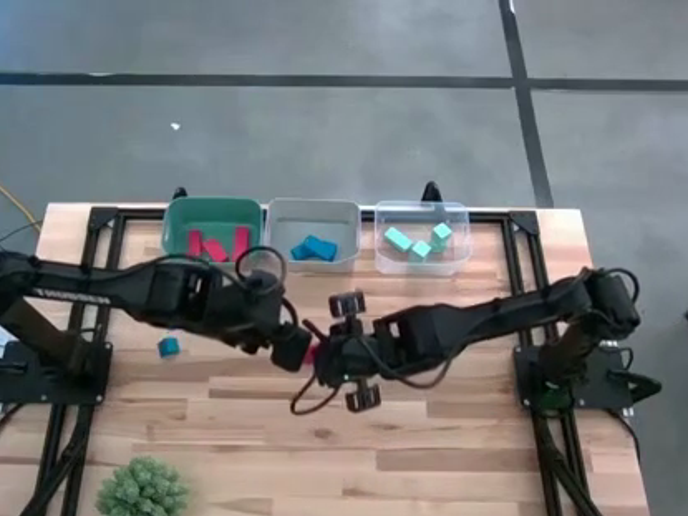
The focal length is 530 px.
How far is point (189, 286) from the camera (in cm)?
65.3
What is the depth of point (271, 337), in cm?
74.6
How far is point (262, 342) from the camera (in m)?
0.754
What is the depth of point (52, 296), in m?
0.643
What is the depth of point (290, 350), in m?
0.710
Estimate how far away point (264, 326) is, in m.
0.747
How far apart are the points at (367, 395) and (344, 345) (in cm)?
17.9
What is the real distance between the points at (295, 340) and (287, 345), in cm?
1.5
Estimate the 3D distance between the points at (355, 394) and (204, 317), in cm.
27.7
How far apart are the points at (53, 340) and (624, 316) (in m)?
0.825
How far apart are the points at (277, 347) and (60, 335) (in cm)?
39.2
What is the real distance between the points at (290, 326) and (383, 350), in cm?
13.5
